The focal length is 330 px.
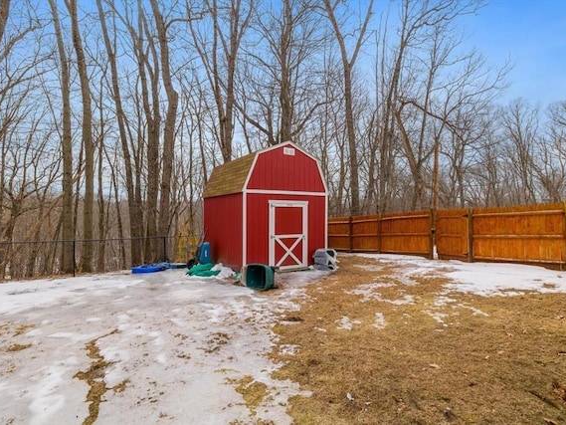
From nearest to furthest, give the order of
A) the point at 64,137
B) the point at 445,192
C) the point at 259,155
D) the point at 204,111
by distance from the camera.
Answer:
the point at 259,155 → the point at 64,137 → the point at 204,111 → the point at 445,192

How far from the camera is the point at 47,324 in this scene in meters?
4.60

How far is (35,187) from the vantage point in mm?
16841

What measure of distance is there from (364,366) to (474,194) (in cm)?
3332

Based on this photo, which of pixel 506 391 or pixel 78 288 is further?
pixel 78 288

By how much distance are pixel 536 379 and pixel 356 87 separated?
1984 cm

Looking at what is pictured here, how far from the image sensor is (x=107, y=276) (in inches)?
352

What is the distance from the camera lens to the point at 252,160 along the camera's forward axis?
28.6 ft

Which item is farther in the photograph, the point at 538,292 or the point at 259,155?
the point at 259,155

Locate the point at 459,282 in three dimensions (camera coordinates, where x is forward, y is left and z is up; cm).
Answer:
(697, -372, -147)

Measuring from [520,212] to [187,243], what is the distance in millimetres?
10127

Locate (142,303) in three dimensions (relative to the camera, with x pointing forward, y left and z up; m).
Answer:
(5.75, 2.39, -1.55)

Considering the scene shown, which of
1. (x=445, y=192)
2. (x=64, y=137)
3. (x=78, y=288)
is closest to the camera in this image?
(x=78, y=288)

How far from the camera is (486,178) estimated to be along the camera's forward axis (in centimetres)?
2885

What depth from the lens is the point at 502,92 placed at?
56.2ft

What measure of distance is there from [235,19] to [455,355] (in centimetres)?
1540

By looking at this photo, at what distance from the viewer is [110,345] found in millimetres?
3791

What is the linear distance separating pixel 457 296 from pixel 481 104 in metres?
17.4

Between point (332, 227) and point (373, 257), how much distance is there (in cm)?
333

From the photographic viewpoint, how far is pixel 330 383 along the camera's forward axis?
2.82 metres

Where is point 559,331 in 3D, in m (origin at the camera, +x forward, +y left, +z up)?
(3.87, -3.26, -1.41)

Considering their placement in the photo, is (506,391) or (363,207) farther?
(363,207)

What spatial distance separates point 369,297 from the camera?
6.01m
